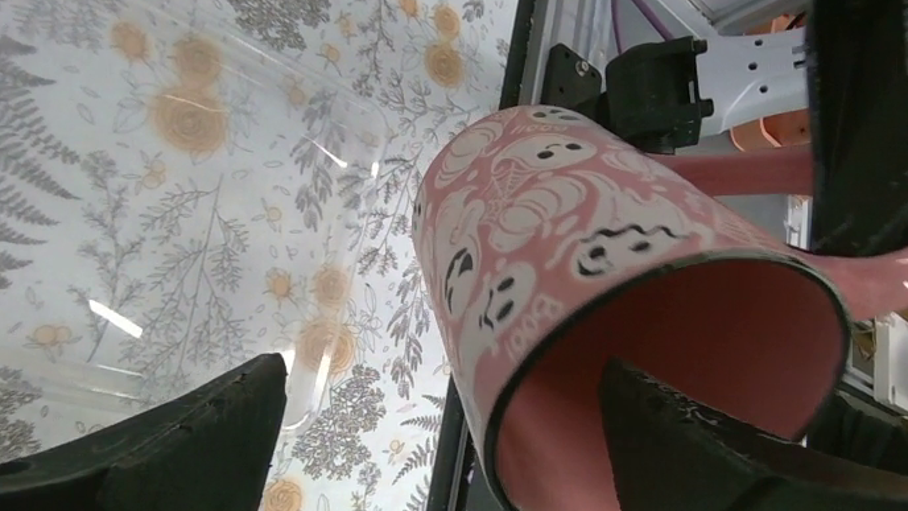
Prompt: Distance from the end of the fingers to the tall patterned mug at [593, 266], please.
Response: 0.055 meters.

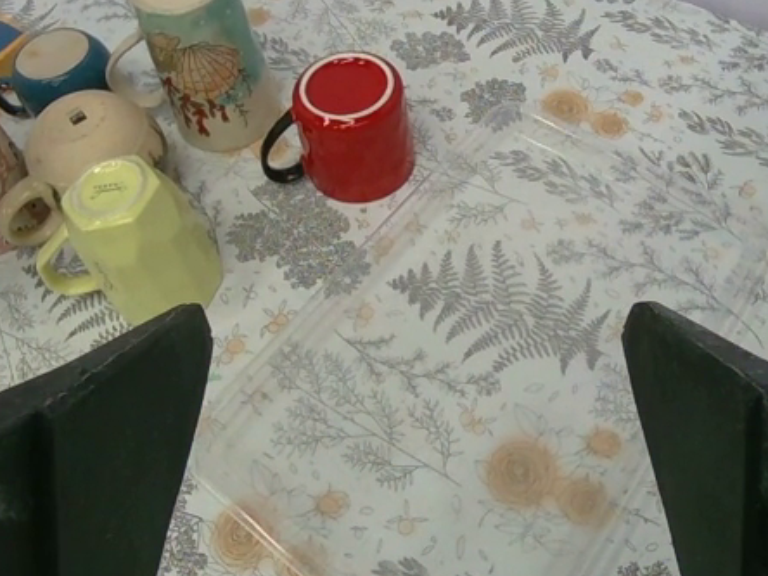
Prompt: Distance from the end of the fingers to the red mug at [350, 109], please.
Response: 0.399 meters.

